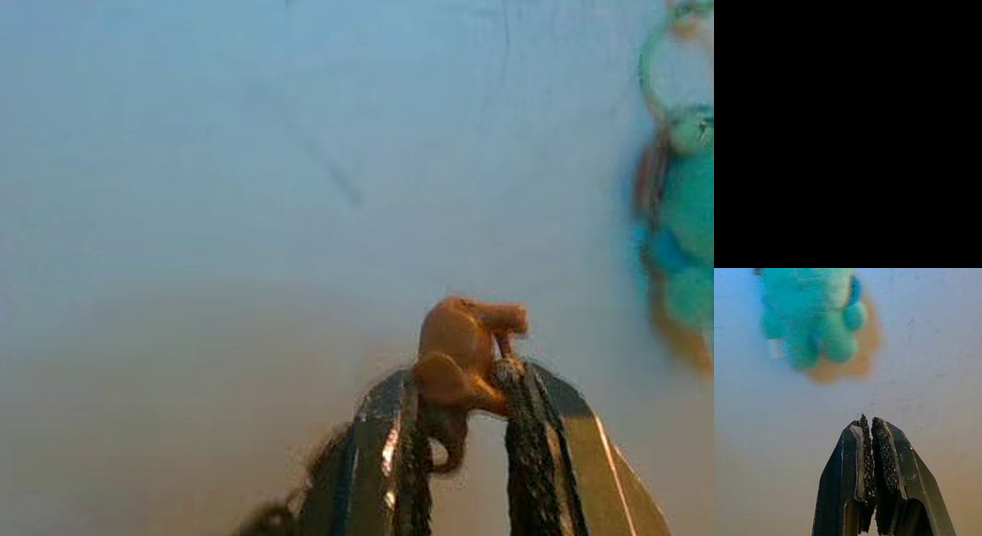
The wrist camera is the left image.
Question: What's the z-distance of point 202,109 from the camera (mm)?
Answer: 143 millimetres

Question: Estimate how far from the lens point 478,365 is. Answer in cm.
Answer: 10.4 centimetres

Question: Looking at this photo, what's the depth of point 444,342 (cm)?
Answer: 10.8 centimetres

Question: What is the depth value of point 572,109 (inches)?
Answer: 7.4 inches

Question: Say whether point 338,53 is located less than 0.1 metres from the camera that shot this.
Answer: no

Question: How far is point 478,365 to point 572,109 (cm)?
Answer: 11.8 centimetres

